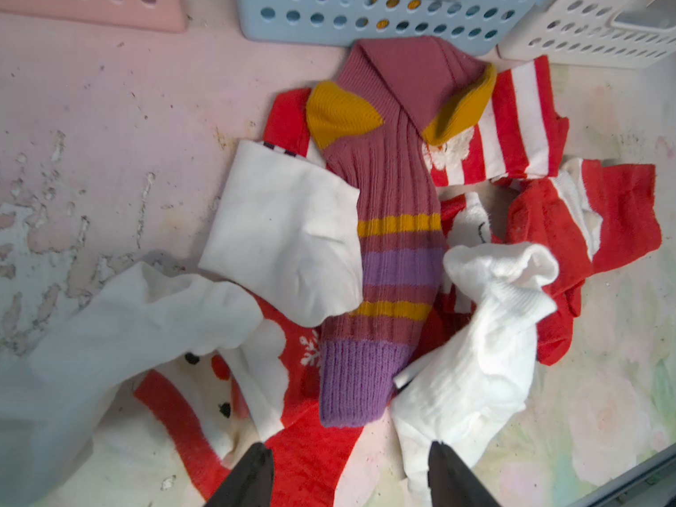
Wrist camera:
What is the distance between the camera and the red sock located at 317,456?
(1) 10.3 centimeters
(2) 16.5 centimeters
(2) 16.5 centimeters
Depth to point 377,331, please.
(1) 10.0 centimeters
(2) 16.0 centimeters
(2) 16.0 centimeters
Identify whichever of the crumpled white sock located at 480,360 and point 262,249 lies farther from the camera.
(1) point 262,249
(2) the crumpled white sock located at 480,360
(1) point 262,249
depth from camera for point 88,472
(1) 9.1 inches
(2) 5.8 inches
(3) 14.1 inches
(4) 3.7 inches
(2) 5.8 inches
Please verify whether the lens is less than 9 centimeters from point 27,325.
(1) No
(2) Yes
(1) No
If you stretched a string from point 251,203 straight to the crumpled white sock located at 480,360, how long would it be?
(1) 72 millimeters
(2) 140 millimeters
(2) 140 millimeters
